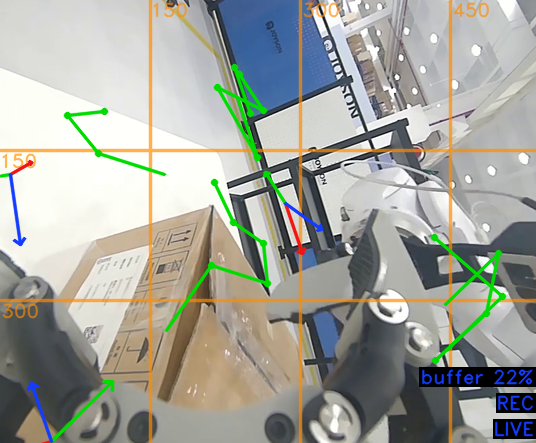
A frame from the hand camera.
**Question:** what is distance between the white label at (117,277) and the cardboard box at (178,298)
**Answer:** 3.4 in.

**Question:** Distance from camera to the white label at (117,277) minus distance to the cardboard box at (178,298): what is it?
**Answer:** 1.9 in.

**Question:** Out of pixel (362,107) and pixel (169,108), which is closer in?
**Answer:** Pixel (169,108).

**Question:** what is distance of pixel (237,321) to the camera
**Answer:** 11.4 in.

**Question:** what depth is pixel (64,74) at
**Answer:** 45.2 in.

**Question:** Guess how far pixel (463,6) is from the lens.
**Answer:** 157.9 in.

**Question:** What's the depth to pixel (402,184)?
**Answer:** 13.4 in.

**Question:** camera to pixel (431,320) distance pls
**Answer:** 3.8 in.

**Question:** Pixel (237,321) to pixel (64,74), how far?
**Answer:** 53.3 in.

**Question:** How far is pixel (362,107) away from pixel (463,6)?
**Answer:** 93.2 in.

